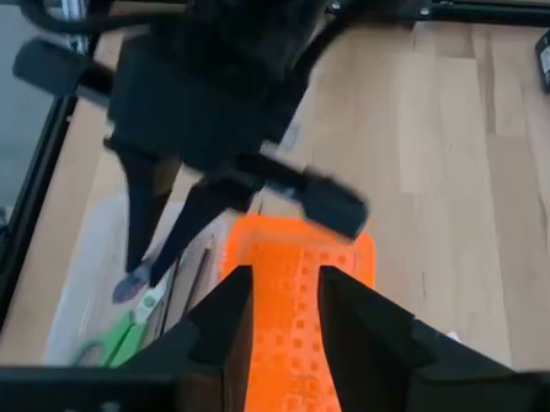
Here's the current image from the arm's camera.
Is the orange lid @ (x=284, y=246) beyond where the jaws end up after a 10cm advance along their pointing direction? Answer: Yes
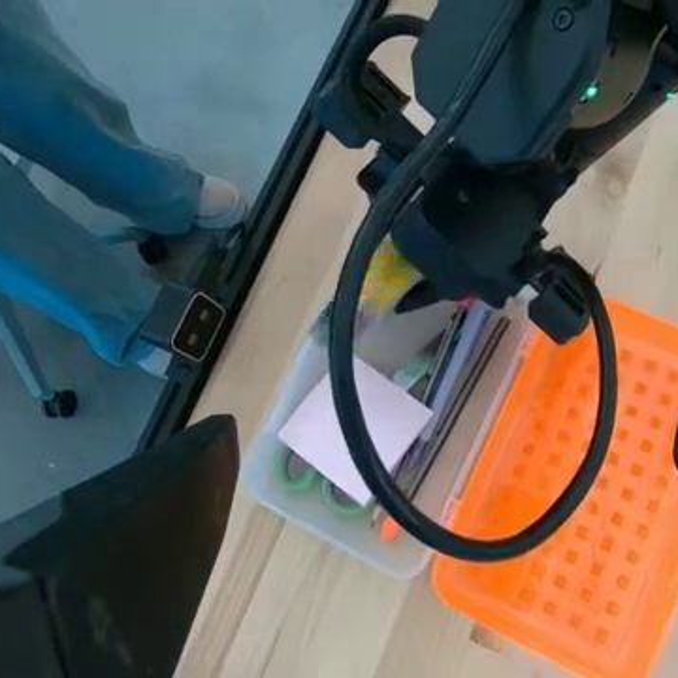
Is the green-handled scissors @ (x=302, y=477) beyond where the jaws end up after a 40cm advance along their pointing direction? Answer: No
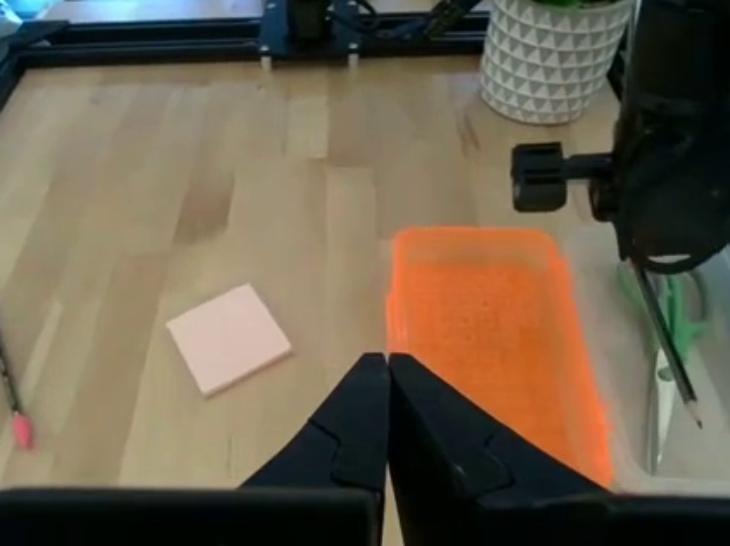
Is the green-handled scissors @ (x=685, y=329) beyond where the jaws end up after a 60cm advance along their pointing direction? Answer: No
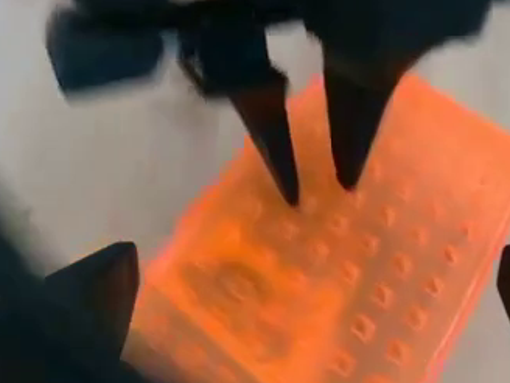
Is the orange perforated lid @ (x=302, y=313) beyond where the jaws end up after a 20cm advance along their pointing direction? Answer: No
